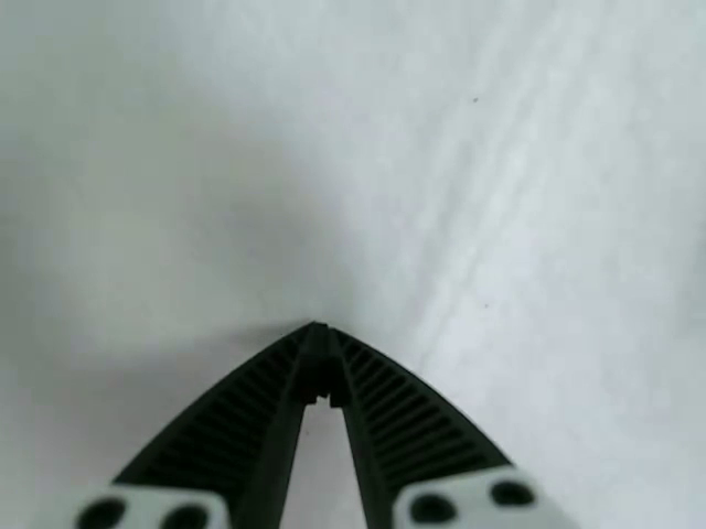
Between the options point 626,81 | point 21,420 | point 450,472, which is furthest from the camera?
point 21,420

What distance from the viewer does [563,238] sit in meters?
0.114

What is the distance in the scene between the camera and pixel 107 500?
71 millimetres

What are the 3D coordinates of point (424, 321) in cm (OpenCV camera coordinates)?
(1.8, 1.4, 12.2)

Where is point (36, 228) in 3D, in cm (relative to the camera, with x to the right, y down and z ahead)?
(-7.7, -0.9, 12.2)

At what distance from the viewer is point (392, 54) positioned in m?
0.105

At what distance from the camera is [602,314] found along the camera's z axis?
118 millimetres

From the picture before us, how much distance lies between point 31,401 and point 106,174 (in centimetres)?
7.0

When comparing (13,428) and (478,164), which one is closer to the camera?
(478,164)

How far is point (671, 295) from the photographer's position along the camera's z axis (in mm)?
115

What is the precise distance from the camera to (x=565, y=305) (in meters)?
0.118

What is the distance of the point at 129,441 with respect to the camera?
0.457 feet

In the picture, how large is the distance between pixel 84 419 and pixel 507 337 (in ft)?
0.380

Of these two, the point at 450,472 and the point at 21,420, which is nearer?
the point at 450,472

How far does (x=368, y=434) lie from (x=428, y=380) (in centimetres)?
4.2

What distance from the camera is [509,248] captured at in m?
0.115

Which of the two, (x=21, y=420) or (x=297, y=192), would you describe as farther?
(x=21, y=420)

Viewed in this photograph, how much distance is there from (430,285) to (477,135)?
0.118ft

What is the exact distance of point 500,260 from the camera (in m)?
0.116

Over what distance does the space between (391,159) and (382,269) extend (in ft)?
0.085

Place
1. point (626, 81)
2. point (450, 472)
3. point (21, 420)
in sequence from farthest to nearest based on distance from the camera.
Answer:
point (21, 420) > point (626, 81) > point (450, 472)

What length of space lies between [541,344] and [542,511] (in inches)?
2.23

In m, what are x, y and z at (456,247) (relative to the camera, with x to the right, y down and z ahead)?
(0.024, -0.004, 0.116)
